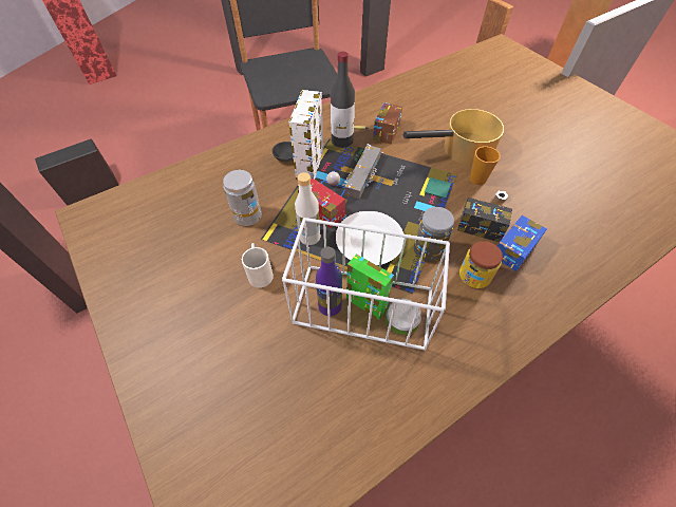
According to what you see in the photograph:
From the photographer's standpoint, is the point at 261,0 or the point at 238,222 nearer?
the point at 238,222

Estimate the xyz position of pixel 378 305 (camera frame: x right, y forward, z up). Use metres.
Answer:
(0.095, 0.927, -0.122)

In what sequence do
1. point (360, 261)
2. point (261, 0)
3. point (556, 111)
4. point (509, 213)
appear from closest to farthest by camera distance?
point (360, 261) → point (509, 213) → point (556, 111) → point (261, 0)

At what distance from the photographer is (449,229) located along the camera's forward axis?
972 millimetres

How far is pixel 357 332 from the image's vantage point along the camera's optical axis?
959 mm

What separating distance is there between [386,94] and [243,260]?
3.049 feet

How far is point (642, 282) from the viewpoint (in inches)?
70.45

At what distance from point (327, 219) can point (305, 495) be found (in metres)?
0.667

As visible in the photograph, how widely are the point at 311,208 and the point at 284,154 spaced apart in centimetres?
40.9

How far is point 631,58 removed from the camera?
1.804 m

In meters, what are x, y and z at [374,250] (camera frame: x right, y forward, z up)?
(0.100, 1.091, 0.007)

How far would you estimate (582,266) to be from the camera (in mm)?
1066

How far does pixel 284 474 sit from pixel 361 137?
41.13 inches

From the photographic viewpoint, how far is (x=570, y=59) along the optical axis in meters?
1.547

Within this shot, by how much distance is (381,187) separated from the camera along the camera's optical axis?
48.65 inches

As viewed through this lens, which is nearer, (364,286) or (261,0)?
(364,286)

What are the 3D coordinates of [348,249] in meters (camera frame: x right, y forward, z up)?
(0.027, 1.084, 0.010)

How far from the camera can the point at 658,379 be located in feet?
5.043

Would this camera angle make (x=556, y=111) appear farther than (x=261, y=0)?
No

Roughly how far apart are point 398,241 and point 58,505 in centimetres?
140.5

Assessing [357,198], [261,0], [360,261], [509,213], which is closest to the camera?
[360,261]

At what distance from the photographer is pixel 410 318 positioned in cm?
94.1

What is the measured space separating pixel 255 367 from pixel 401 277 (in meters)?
0.432
